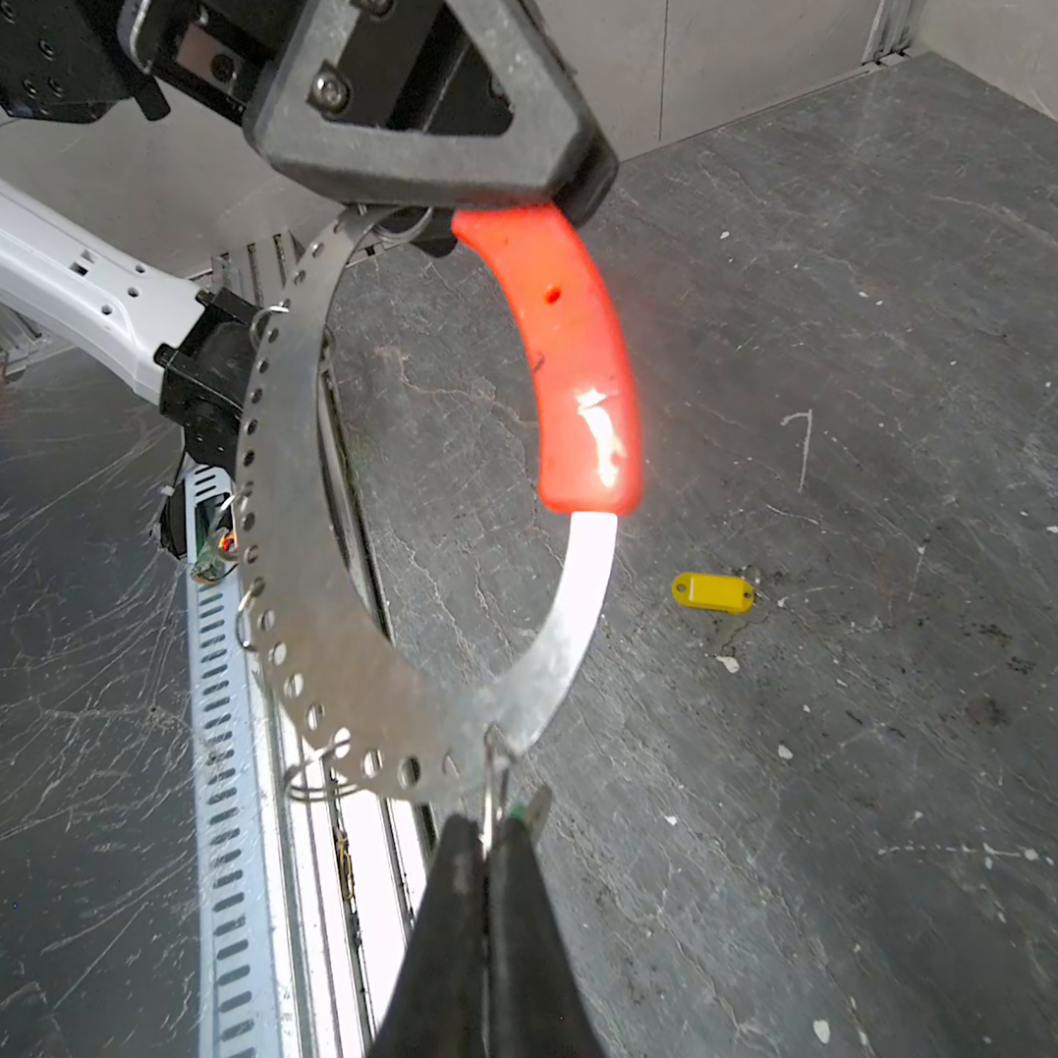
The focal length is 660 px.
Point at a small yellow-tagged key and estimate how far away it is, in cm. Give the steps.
Pixel: (717, 593)
Edges: (673, 587), (754, 597)
Apparent size = √((754 − 673)² + (597 − 587)²) = 82 px
Real size ≈ 4.9 cm
Depth = focal length × real size ÷ apparent size = 660 × 4.9 ÷ 82 = 39.4 cm
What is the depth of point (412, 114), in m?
0.166
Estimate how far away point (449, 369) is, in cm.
56.7
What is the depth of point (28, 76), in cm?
23.5
